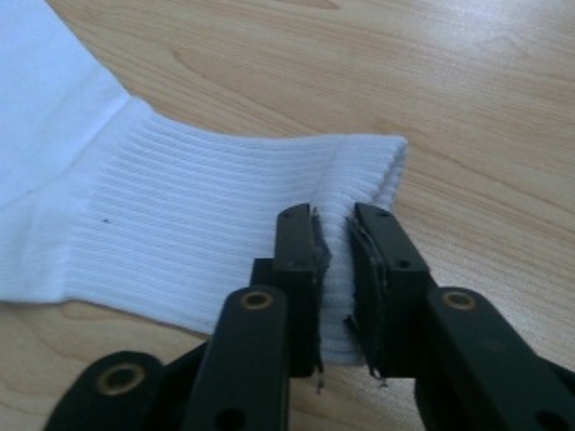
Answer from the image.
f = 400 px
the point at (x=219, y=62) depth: 16.8cm
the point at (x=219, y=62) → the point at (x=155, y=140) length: 4.4cm
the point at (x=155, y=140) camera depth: 15.5cm
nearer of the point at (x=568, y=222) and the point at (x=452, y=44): the point at (x=568, y=222)
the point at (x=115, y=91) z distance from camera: 16.4cm
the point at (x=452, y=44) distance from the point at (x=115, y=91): 14.4cm
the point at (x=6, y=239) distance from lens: 14.2cm
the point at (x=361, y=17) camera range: 17.5cm
